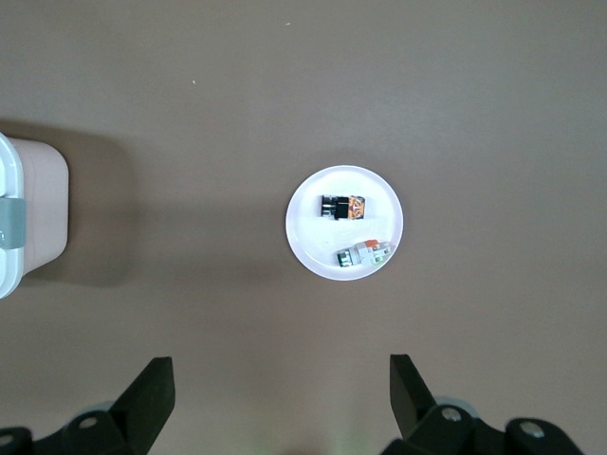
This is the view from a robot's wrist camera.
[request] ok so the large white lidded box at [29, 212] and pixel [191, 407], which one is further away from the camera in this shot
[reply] pixel [191, 407]
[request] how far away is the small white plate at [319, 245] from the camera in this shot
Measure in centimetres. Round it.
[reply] 60 centimeters
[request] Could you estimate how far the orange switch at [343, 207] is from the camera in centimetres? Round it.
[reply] 56 centimeters
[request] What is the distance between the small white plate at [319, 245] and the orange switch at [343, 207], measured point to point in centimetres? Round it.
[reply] 8 centimeters
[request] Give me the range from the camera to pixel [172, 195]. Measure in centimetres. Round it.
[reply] 60 centimeters
